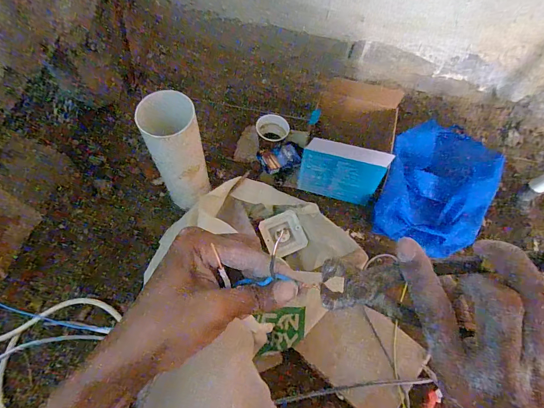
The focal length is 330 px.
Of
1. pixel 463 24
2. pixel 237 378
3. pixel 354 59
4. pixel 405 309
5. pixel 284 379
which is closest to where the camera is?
pixel 405 309

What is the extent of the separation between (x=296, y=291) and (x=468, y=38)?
2.619 feet

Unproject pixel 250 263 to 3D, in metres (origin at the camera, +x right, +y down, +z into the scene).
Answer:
(-0.015, 0.042, 0.229)

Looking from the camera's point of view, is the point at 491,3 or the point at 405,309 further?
the point at 491,3

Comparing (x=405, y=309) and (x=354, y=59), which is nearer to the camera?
(x=405, y=309)

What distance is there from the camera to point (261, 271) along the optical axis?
0.230 m

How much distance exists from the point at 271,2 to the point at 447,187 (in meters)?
0.599

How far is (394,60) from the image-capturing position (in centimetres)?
81.8

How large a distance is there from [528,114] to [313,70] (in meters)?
0.573

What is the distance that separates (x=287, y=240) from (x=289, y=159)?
0.186m

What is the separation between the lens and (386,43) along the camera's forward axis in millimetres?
791

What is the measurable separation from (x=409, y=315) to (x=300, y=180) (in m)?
0.509

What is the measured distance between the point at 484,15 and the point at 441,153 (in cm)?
29.7

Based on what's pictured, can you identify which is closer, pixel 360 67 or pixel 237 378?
pixel 237 378

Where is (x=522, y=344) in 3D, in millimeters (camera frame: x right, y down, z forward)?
(139, 78, 181)

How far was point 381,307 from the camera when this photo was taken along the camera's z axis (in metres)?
0.233

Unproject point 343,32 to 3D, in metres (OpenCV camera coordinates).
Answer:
(0.173, -0.415, 0.788)

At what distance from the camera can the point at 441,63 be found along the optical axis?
2.618 ft

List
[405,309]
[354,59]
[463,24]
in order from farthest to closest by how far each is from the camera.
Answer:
[354,59]
[463,24]
[405,309]

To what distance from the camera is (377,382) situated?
623 millimetres

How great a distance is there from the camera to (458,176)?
74.7 centimetres

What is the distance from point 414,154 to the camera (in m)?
0.776

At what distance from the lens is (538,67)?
74.7cm
